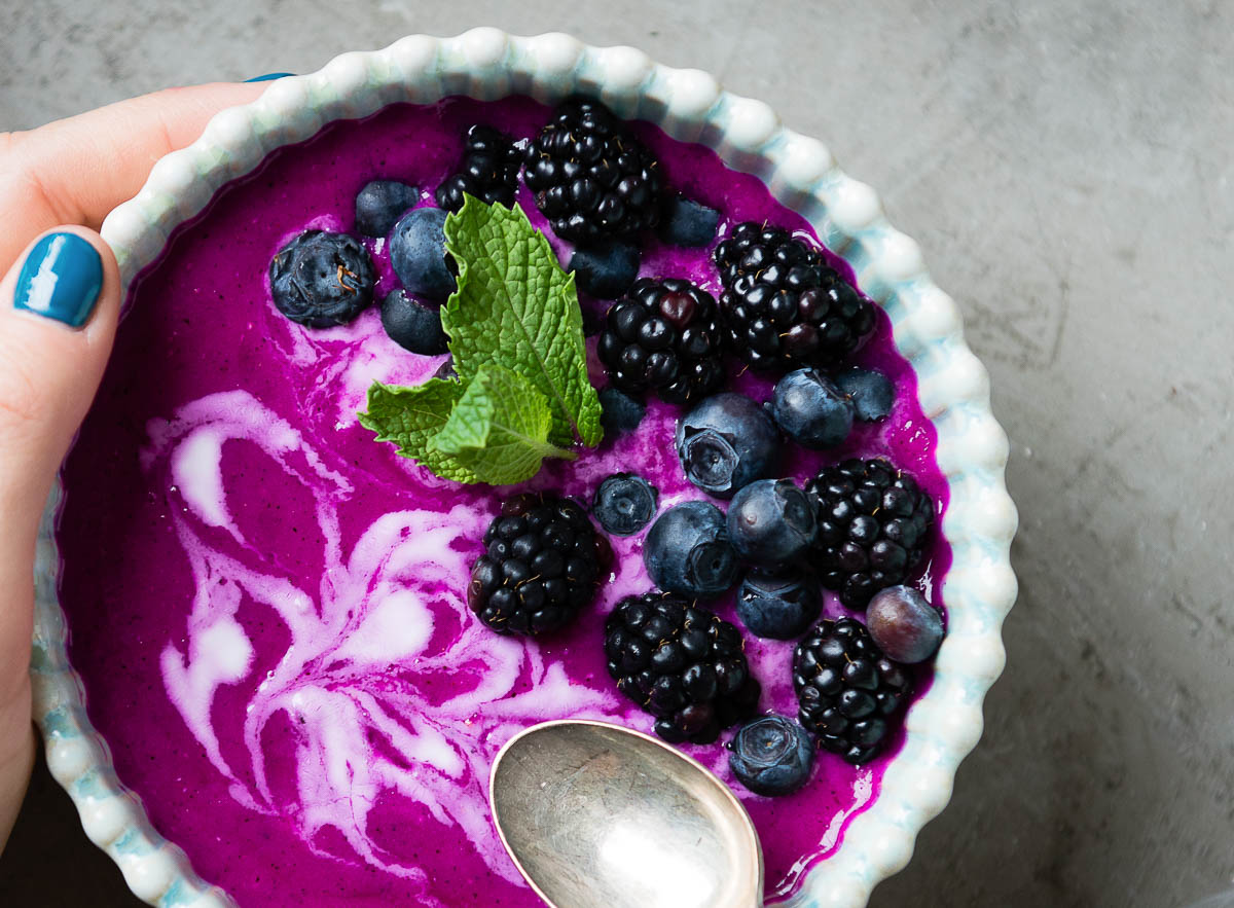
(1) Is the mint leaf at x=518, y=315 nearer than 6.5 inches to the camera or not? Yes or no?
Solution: no
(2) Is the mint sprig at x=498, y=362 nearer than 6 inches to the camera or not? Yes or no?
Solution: no
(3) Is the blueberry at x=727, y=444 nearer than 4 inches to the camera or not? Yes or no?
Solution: no
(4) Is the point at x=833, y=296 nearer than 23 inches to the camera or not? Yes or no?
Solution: yes
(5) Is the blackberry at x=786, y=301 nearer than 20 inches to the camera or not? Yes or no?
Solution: yes
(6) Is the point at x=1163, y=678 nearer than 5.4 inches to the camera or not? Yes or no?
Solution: no
